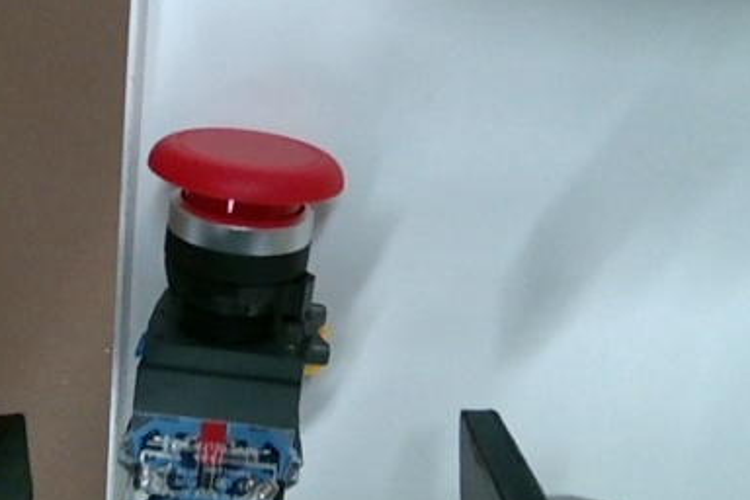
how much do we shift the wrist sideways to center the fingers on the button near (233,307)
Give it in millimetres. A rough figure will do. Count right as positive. -8
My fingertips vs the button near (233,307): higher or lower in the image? lower
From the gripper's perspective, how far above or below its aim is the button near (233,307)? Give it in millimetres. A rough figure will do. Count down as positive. -2
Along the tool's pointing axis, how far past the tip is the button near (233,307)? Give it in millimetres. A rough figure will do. 78
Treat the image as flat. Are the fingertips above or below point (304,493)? above
